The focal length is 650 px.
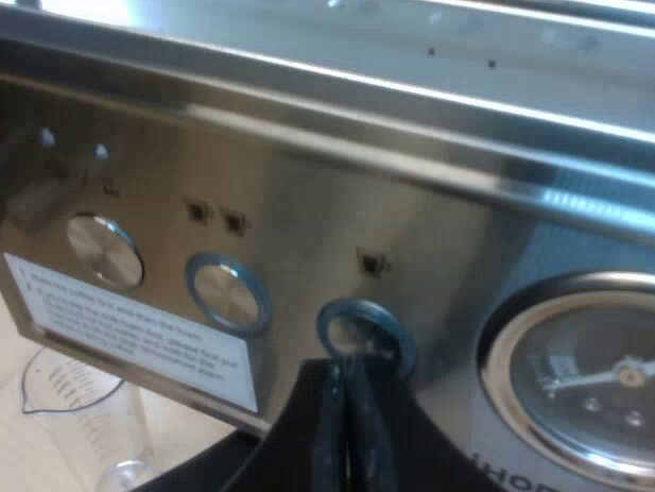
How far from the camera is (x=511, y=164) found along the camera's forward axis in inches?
3.56

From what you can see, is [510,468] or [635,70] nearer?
[635,70]

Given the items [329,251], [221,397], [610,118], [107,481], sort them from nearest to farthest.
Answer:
1. [610,118]
2. [329,251]
3. [221,397]
4. [107,481]

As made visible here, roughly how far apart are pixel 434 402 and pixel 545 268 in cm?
4.1

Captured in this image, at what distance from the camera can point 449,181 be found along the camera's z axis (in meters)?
0.09

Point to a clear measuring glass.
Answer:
(78, 416)

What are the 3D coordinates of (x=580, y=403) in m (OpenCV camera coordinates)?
(0.042, 0.026, 0.108)

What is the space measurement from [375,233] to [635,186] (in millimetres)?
39

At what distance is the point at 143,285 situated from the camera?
143 millimetres

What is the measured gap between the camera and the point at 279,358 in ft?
0.45

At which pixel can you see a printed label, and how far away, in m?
(131, 331), 0.157 m

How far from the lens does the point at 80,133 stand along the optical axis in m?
0.12

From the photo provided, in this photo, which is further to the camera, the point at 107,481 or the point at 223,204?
the point at 107,481

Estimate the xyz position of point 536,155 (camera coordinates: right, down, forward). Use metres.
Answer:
(0.029, -0.012, 0.089)

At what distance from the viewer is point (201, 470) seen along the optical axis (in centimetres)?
18.4

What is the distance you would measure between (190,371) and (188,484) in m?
0.04

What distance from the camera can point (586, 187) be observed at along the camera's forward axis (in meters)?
0.09

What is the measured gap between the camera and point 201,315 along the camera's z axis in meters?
0.14

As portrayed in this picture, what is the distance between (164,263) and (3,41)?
1.95 inches
